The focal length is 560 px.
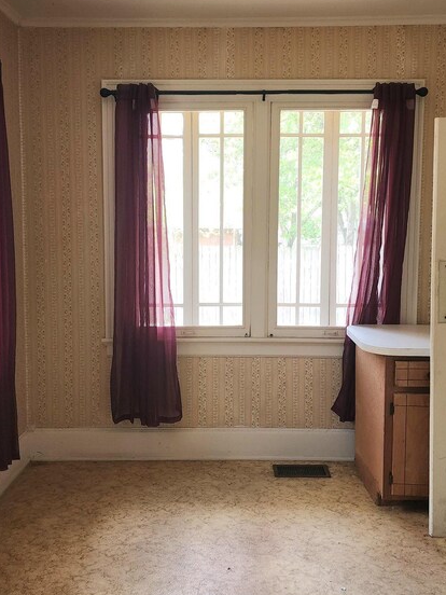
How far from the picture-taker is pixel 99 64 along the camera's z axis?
11.0 ft

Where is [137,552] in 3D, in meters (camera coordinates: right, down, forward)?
(-0.38, 1.14, 2.54)

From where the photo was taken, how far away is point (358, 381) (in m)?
3.31

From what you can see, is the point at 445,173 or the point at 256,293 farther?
the point at 256,293

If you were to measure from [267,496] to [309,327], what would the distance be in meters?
1.03

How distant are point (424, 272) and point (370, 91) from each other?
3.71 feet

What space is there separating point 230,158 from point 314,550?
219cm

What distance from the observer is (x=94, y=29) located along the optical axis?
3347 millimetres

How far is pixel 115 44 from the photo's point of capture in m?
3.35

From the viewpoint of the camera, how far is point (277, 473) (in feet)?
11.0

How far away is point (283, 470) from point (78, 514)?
122 centimetres

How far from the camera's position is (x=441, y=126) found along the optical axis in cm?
250

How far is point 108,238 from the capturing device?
11.3ft

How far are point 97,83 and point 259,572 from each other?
9.19 feet

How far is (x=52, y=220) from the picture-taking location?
3.46 m

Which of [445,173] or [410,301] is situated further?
[410,301]

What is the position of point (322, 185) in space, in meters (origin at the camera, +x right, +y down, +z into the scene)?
(0.61, -0.68, 3.38)

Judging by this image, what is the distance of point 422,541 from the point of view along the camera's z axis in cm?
262

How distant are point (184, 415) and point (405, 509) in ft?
4.62

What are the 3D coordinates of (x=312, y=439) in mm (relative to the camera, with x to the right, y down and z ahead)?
(572, 898, 3557)

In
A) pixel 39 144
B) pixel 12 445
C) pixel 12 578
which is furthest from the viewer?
pixel 39 144

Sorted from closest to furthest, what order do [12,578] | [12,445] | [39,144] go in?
[12,578], [12,445], [39,144]
